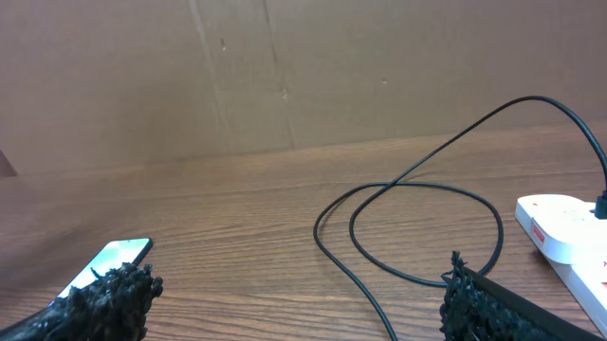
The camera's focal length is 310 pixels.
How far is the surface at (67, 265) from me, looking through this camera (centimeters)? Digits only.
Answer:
43.7
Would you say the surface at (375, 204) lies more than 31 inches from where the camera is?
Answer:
No
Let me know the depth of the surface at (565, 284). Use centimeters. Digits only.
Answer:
27.1
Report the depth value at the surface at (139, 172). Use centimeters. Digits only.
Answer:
70.9
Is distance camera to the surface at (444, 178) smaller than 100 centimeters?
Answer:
Yes
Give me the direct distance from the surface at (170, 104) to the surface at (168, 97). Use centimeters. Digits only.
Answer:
1.7
